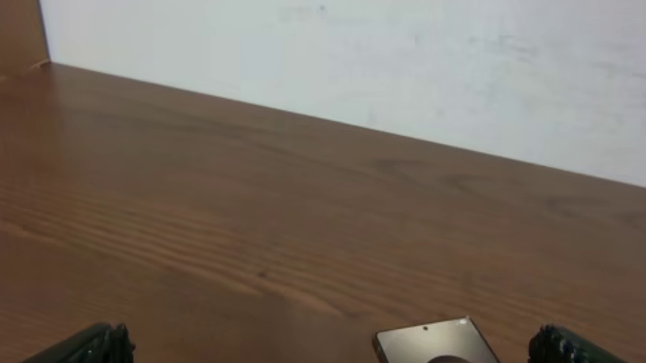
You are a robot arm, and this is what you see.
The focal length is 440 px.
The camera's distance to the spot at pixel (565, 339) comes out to 86 millimeters.
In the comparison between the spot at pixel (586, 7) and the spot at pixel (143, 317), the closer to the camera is the spot at pixel (143, 317).
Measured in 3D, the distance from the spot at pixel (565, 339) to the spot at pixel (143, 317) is 274 millimeters.
